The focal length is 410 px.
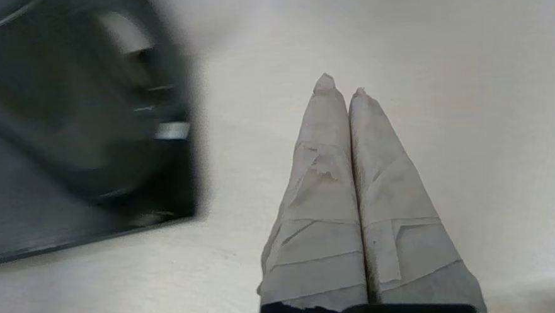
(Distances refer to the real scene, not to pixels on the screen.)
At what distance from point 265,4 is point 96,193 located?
12.87 inches

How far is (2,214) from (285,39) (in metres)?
0.37

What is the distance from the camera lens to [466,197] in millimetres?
407

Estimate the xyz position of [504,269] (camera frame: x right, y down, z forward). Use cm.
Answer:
(21.5, 10.7, 37.2)

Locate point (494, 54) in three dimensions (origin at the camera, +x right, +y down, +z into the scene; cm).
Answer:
(27.7, -13.0, 49.0)

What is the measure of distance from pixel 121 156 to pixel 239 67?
184 millimetres

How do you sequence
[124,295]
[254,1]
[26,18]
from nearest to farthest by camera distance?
[26,18] → [124,295] → [254,1]

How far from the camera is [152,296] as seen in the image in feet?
1.27

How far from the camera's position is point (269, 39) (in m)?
0.53

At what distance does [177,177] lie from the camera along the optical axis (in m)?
0.44

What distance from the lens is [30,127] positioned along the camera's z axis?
0.33 meters

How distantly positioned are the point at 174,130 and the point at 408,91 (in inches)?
10.69

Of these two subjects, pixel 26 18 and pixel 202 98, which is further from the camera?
pixel 202 98

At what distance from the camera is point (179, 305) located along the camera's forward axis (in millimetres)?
384

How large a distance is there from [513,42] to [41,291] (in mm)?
597

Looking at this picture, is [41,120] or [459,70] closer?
[41,120]

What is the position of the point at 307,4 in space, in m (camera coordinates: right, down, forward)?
(0.041, -0.211, 0.552)

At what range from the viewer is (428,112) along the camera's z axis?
0.46m

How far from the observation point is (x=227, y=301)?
15.05 inches

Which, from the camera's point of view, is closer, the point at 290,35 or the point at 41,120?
the point at 41,120

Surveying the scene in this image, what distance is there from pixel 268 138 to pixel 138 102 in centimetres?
14.2

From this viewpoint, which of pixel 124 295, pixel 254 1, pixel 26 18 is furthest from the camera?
pixel 254 1

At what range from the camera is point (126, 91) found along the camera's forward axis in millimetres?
364
